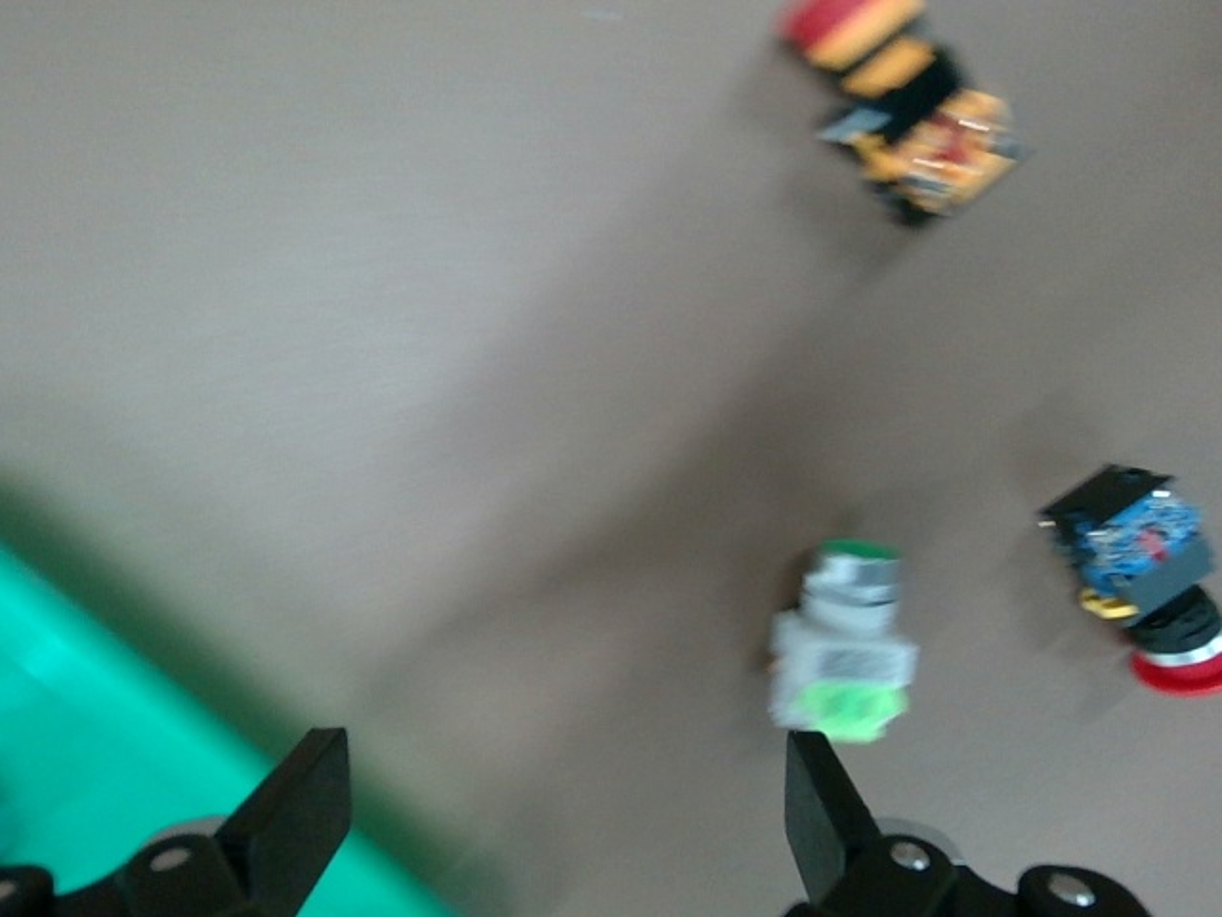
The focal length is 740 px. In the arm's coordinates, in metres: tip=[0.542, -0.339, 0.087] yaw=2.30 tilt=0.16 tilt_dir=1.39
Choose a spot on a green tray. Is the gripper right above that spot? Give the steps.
Green tray: at (77, 765)
Spot straight below the gripper: (560, 589)
Error right in the picture ≈ -0.163 m
Error up in the picture ≈ -0.049 m
Picture right, in the arm's axes = (cos(yaw), sin(yaw)) = (cos(2.30), sin(2.30)) = (-0.666, 0.746)
Picture up, in the arm's axes = (-sin(yaw), cos(yaw)) = (-0.746, -0.666)
Move = error right × picture right + error up × picture up = -0.163 × (-0.666, 0.746) + (-0.049) × (-0.746, -0.666) = (0.145, -0.089) m
Goal = tip + move = (0.542, -0.339) + (0.145, -0.089) = (0.687, -0.428) m
Length of the move = √(0.145² + (-0.089)²) = 0.170 m
Lined up (within 0.02 m)? 0.170 ≥ 0.02, so no
